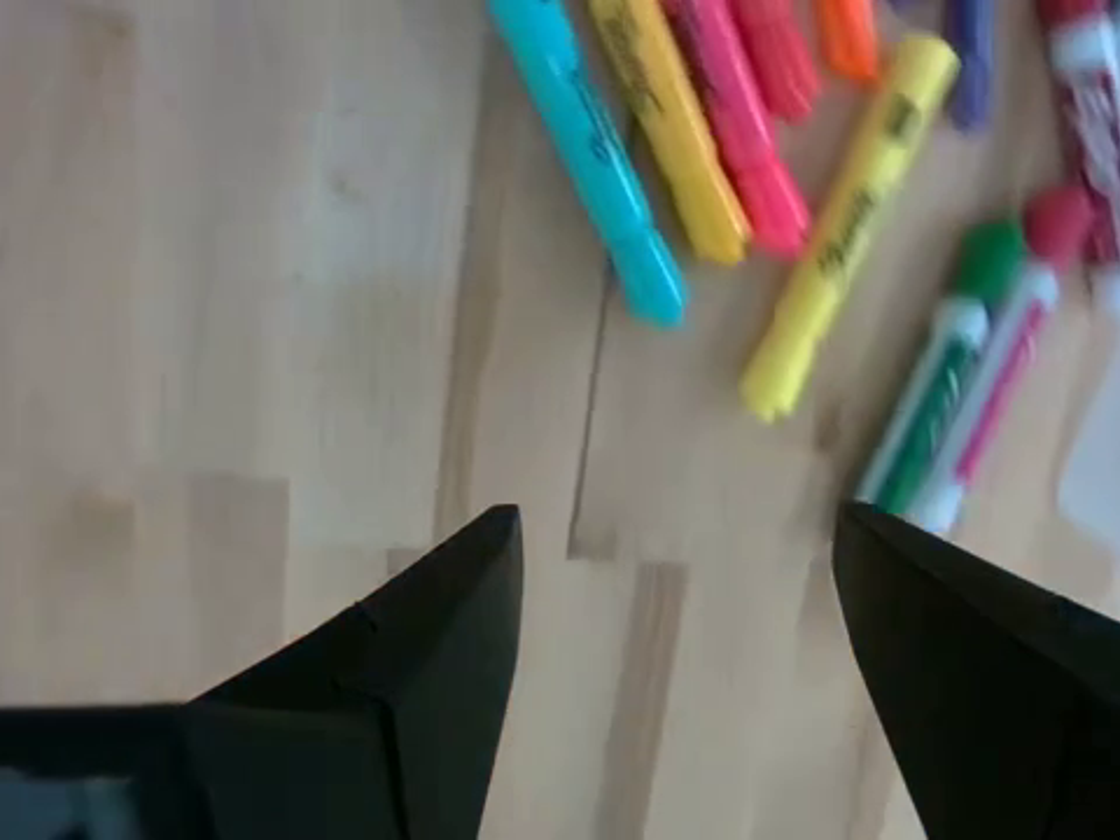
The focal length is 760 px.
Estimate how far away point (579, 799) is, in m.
0.271
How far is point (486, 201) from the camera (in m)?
0.218
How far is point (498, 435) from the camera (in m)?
0.234
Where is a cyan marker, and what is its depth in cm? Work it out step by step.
Position in the image: (586, 155)
Edge pixels: (564, 171), (624, 144)
Size in pixels = √((624 − 564)² + (171 − 144)²) = 66 px
True size ≈ 1.8 cm
Depth = focal length × true size / size in pixels = 760 × 1.8 / 66 = 20.7 cm
